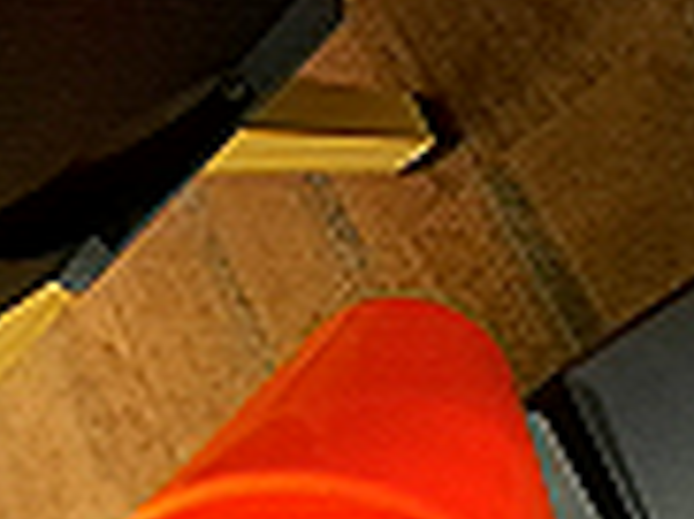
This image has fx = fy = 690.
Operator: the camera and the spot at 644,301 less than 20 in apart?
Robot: no
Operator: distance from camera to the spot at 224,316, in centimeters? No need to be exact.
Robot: 140
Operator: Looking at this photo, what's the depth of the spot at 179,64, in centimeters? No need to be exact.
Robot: 14
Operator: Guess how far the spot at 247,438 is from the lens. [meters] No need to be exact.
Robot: 0.11
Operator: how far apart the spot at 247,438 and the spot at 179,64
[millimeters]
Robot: 77
